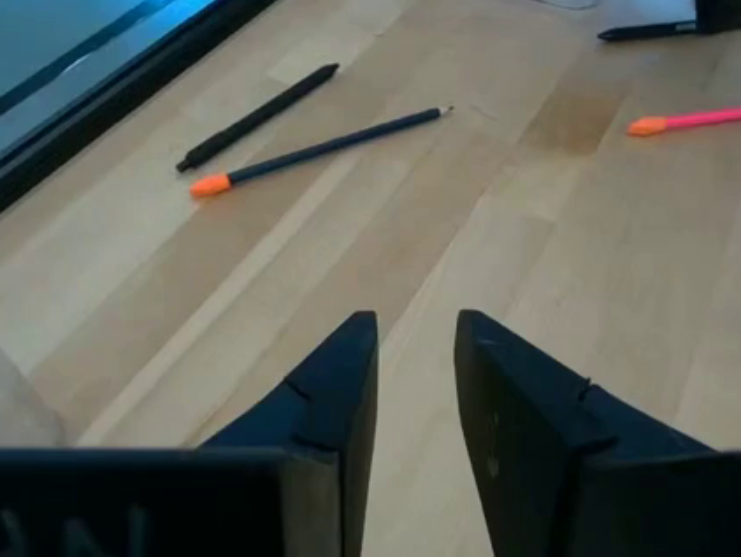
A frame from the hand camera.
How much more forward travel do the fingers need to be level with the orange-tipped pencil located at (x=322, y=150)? Around 27.7 cm to go.
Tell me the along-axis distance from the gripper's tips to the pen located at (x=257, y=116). That'd be 30.2 cm.
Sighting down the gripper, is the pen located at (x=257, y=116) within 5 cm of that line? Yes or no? no
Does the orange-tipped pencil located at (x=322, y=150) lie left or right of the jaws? Looks like left.
